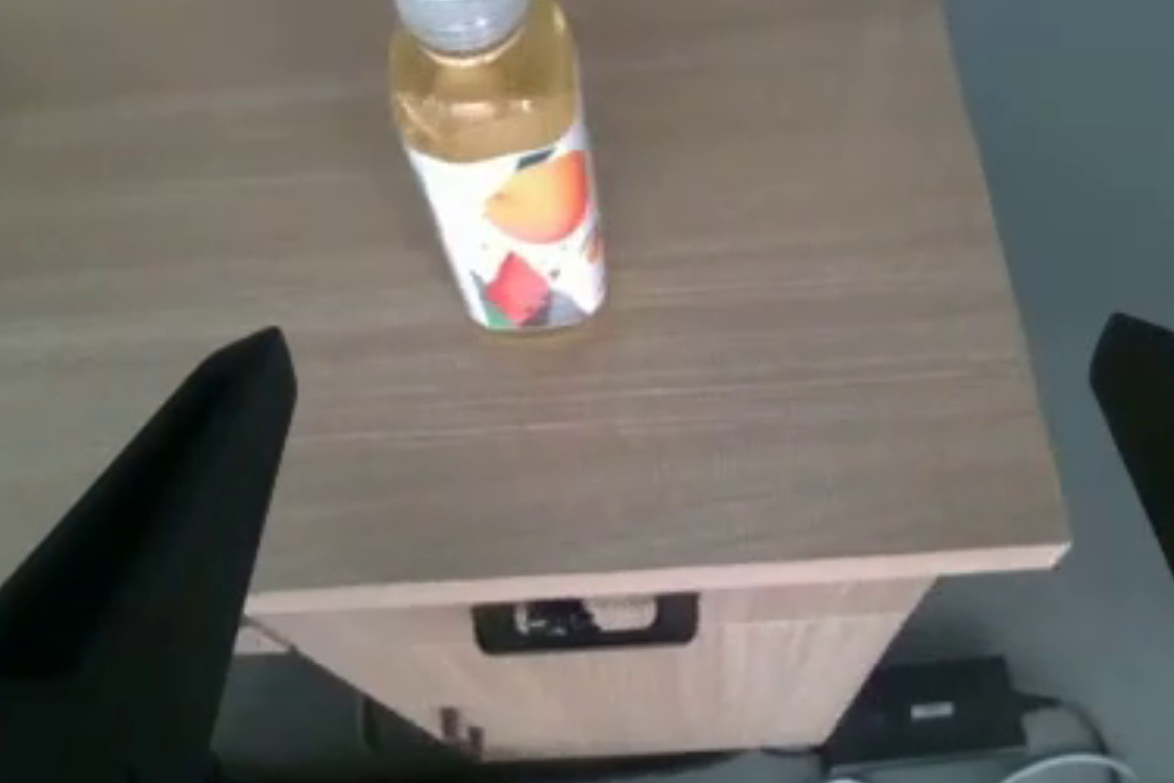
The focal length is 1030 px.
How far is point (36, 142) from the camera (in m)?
0.509
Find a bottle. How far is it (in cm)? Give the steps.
Location: (480, 51)
Endpoints: (402, 133), (581, 106)
Span in the image = √((581 - 402)² + (133 - 106)²) = 181 px
Physical span ≈ 6.1 cm
Distance from the camera = focal length × physical span / span in the image = 1030 × 6.1 / 181 = 34.7 cm
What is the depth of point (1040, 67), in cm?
134.7
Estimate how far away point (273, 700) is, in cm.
106.1
